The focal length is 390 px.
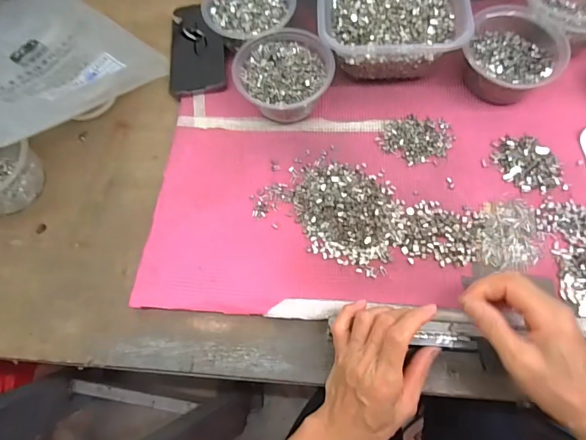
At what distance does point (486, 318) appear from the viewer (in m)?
0.313

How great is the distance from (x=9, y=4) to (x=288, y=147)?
0.467 meters

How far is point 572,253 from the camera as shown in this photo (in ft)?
1.251

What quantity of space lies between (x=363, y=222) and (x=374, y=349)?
135 millimetres

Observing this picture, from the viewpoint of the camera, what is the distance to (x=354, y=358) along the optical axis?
0.334m

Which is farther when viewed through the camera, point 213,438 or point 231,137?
point 213,438

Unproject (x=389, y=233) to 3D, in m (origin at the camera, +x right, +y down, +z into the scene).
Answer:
(0.104, 0.014, 0.409)

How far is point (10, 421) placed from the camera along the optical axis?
0.761m

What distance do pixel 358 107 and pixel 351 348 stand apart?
299mm

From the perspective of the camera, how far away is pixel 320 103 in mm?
488

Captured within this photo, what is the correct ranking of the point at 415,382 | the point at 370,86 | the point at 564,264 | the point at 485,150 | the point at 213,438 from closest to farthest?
1. the point at 415,382
2. the point at 564,264
3. the point at 485,150
4. the point at 370,86
5. the point at 213,438

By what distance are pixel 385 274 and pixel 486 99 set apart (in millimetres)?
257

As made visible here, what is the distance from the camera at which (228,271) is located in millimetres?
424

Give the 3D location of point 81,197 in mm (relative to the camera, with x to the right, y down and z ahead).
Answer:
(-246, -27, 474)

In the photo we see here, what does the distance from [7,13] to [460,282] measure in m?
0.695

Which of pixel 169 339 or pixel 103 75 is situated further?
pixel 103 75

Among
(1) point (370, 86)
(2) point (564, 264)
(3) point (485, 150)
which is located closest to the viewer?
(2) point (564, 264)

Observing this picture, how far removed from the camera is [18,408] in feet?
2.537

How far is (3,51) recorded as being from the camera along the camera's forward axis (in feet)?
1.751

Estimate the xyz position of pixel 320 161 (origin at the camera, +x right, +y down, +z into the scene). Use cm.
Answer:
(3.4, -6.9, 45.4)

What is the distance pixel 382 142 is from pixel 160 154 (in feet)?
0.897

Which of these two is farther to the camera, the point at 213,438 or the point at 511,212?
the point at 213,438

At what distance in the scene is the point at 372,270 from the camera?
0.400 m
